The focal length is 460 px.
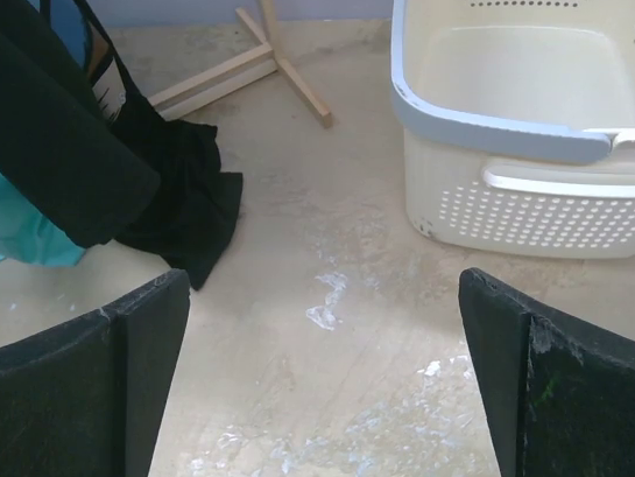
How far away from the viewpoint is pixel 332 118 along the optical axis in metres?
0.569

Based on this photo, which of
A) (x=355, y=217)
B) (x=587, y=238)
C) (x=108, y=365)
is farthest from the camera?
(x=355, y=217)

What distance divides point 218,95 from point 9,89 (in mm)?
369

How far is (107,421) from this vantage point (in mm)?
95

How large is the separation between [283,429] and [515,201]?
27.1 cm

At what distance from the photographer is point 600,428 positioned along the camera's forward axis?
7.2 cm

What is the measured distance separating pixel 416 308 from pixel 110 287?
32.3cm

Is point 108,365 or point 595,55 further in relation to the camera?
point 595,55

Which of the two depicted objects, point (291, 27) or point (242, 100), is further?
point (291, 27)

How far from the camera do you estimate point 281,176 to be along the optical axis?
0.535 m

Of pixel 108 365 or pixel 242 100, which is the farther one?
pixel 242 100

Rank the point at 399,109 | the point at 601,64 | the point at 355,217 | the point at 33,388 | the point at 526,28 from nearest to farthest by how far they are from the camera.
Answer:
the point at 33,388 < the point at 399,109 < the point at 355,217 < the point at 601,64 < the point at 526,28

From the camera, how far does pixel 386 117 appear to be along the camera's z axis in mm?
558

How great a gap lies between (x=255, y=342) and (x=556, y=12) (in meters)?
0.546

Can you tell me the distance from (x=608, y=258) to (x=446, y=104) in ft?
0.816

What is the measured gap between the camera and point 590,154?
28.0 centimetres

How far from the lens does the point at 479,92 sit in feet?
1.790

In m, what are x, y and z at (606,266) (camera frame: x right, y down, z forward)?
(0.275, 0.027, 0.426)

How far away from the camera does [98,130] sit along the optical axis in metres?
0.297

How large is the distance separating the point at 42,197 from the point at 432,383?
0.336 m

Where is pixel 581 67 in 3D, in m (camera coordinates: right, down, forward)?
(0.323, -0.209, 0.542)

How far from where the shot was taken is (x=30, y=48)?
263 mm

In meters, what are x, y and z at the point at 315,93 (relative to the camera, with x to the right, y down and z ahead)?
(-0.003, -0.179, 0.563)
